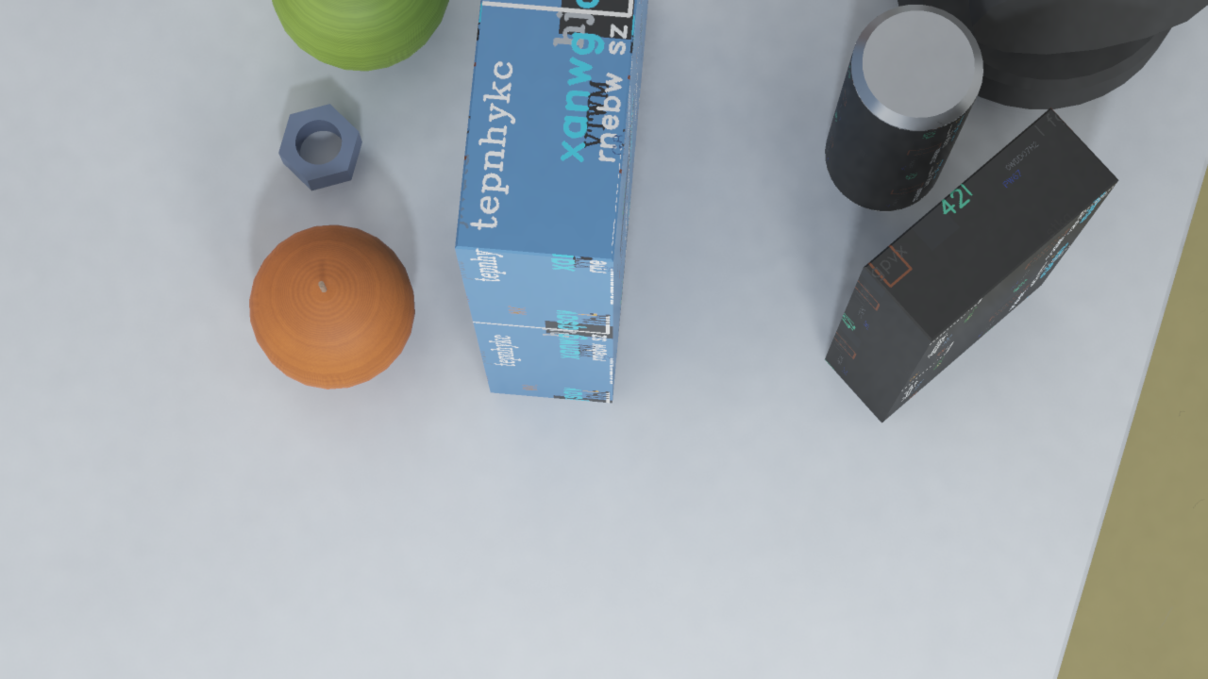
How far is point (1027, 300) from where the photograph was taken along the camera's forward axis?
3.673 ft

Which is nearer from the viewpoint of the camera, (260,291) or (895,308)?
(895,308)

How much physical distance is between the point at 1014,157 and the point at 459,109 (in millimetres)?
292

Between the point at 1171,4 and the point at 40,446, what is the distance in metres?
0.524

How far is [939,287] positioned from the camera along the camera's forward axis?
0.941m

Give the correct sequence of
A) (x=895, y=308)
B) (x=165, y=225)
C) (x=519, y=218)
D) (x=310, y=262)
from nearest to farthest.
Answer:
(x=519, y=218) < (x=895, y=308) < (x=310, y=262) < (x=165, y=225)

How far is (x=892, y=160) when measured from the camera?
3.430ft

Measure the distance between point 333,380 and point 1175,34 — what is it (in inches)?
16.34

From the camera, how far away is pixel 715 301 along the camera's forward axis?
1120 millimetres

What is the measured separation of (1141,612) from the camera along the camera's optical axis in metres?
1.834

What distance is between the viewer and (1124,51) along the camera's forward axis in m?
1.107

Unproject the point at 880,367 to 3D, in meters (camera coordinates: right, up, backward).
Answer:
(0.114, -0.011, -1.033)

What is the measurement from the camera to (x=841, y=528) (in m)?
1.098

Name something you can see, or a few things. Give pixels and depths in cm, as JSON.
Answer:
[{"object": "box", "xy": [966, 264], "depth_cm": 94.3}, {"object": "nut", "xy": [312, 124], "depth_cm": 112.5}]

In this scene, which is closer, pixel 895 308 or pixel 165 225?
pixel 895 308

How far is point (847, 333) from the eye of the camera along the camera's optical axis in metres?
1.040

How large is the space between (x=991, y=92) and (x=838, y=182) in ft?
0.265

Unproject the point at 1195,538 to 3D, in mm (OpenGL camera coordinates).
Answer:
(435, -147, -1845)
